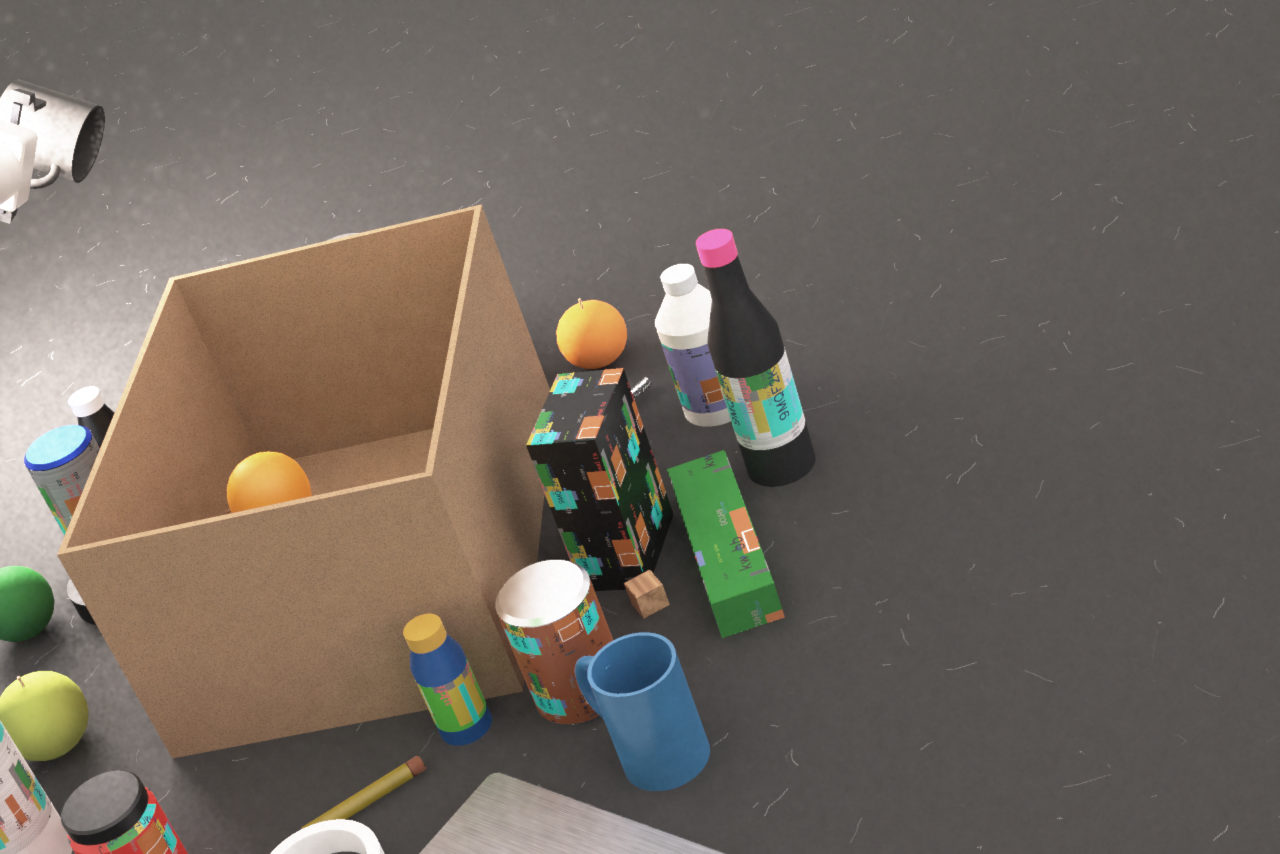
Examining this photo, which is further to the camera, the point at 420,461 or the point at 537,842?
the point at 420,461

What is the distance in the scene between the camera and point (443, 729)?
1597 mm

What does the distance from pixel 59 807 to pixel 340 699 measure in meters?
0.252

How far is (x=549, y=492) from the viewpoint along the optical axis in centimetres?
165.2

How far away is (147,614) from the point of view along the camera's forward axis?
1597mm

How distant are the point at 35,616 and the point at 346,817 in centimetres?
44.6

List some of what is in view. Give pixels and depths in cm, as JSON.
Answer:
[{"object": "marker", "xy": [373, 792], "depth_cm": 157.0}, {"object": "bottle", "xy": [446, 681], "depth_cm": 156.5}]

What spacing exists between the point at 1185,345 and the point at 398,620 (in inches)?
27.68

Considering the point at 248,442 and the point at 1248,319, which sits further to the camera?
the point at 248,442

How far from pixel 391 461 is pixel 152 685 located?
0.383m

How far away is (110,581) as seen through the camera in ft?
5.180

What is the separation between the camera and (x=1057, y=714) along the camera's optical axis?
145.4cm

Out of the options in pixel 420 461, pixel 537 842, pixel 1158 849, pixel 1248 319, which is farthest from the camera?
pixel 420 461

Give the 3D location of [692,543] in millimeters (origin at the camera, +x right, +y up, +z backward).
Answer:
(42, -94, -1663)

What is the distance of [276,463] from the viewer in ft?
5.633

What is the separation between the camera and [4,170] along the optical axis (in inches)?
80.42

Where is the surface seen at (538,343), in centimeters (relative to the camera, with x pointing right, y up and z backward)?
(-10.0, 8.3, -205.1)

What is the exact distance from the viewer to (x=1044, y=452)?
169.3 cm
